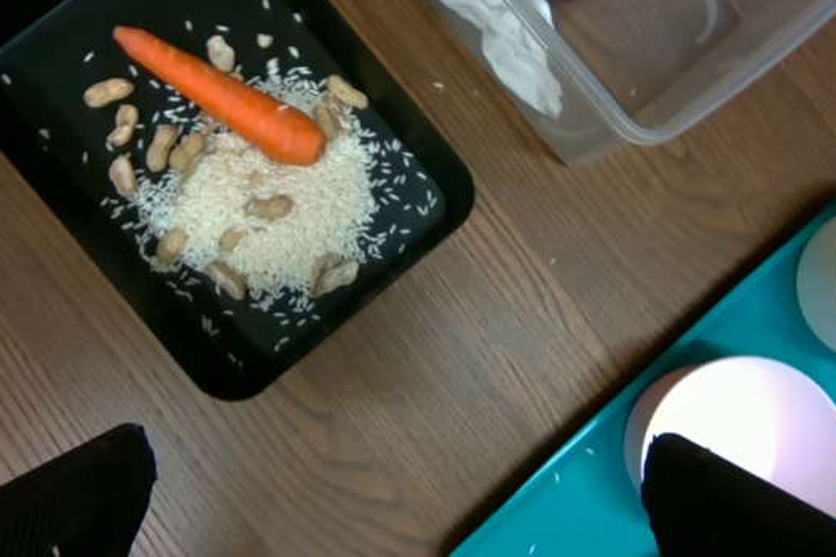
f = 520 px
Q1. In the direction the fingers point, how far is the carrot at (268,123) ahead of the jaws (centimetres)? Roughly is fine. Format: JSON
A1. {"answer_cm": 22}

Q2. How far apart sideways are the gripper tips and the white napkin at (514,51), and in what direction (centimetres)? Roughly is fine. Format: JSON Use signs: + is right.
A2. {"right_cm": 7}

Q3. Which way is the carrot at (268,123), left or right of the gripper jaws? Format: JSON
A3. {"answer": "left"}

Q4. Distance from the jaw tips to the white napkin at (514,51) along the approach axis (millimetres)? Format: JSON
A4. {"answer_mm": 268}

